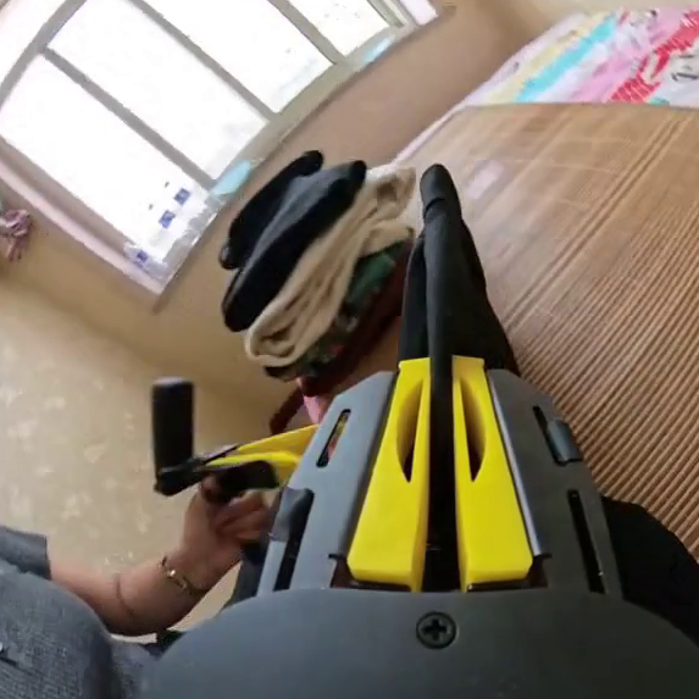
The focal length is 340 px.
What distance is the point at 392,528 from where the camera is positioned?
0.063 meters

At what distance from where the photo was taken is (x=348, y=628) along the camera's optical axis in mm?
44

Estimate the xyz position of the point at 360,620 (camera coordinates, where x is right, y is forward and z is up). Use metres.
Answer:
(-0.001, 0.044, -0.042)

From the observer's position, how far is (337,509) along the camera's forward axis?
0.070m

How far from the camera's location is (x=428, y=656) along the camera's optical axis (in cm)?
3.7

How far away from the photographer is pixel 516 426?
78 millimetres

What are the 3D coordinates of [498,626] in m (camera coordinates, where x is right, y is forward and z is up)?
(0.020, 0.038, -0.043)

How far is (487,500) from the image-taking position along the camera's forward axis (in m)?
0.064

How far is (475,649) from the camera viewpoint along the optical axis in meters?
0.036

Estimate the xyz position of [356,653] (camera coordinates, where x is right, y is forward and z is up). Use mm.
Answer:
(-2, 40, -45)

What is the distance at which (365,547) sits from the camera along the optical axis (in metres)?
0.061

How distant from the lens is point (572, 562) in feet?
0.155
